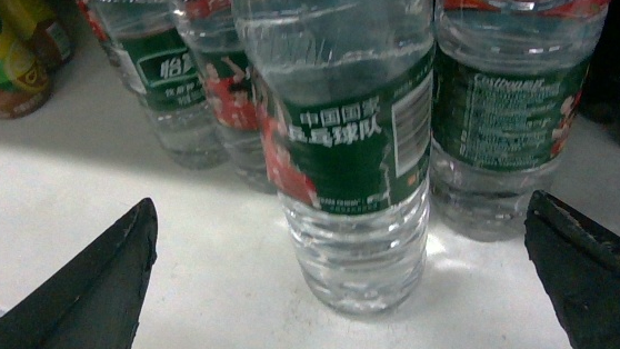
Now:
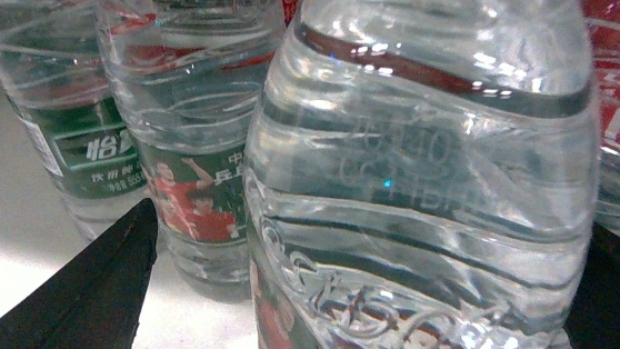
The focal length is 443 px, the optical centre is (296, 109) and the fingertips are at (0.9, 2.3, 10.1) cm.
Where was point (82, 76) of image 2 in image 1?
[154, 13]
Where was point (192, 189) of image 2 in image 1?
[231, 83]
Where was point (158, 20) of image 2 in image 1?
out of view
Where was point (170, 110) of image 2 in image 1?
[208, 18]
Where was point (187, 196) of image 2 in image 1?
[228, 90]
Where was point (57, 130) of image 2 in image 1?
[140, 54]
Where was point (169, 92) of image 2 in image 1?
[207, 7]
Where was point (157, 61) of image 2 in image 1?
out of view
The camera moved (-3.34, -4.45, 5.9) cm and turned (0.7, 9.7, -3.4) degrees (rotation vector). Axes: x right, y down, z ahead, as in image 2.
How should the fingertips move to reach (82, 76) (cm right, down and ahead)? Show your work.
Match in image 1: (154, 13)
Lens distortion: small
Without the rotation = (154, 13) rotated by (-0.7, -9.7, 3.4) degrees = (73, 1)
Disparity in y = 1 - 76 = -75 px
Pixels from centre = 1 - 109 = -108 px
Depth = (focal length * move down - pixels from centre * move ahead) / disparity = (443 * (-4.45) - (-108) * 5.9) / (-75) = (-1971.35 - (-637.2)) / (-75) = -1334.15 / (-75) = 17.8 cm
Right of the camera = (x - centre x) * depth / focal length = (82 - 296) * 17.8 / 443 = -8.6 cm
Down from the camera = (y - centre y) * depth / focal length = (76 - 109) * 17.8 / 443 = -1.3 cm
From the fingertips = (right, down, depth) - fingertips = (-8.6, -1.3, 17.8) - (0.9, 2.3, 10.1) = (-9.5, -3.6, 7.7) cm
Would closing now pinch that exact spot? no
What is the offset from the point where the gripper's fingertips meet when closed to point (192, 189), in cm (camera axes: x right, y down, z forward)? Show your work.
Match in image 1: (231, 83)
Lens distortion: small
Without the rotation = (231, 83) rotated by (-0.7, -9.7, 3.4) degrees = (153, 81)
Disparity in y = 81 - 189 = -108 px
Pixels from centre = 81 - 109 = -28 px
Depth = (focal length * move down - pixels from centre * move ahead) / disparity = (443 * (-4.45) - (-28) * 5.9) / (-108) = (-1971.35 - (-165.2)) / (-108) = -1806.15 / (-108) = 16.7 cm
Right of the camera = (x - centre x) * depth / focal length = (192 - 296) * 16.7 / 443 = -3.9 cm
Down from the camera = (y - centre y) * depth / focal length = (189 - 109) * 16.7 / 443 = 3.0 cm
From the fingertips = (right, down, depth) - fingertips = (-3.9, 3.0, 16.7) - (0.9, 2.3, 10.1) = (-4.8, 0.7, 6.6) cm
Would closing now pinch that exact spot? no
